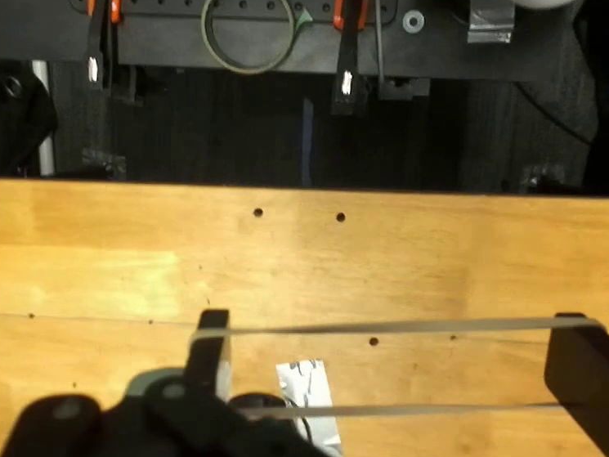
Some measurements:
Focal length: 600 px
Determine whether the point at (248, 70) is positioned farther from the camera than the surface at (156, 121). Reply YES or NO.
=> NO
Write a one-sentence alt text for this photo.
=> A view from above of a wooden tabletop with a band stretched between dark gripper parts, and a dark bench holding clamps and a ring beyond it.
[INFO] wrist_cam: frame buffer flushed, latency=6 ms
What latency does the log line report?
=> 6 ms
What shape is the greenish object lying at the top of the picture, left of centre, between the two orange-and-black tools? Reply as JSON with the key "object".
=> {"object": "ring"}
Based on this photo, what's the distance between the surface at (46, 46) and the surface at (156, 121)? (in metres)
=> About 0.983 m, straight-line.
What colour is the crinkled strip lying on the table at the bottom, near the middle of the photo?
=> The crinkled strip is silver.
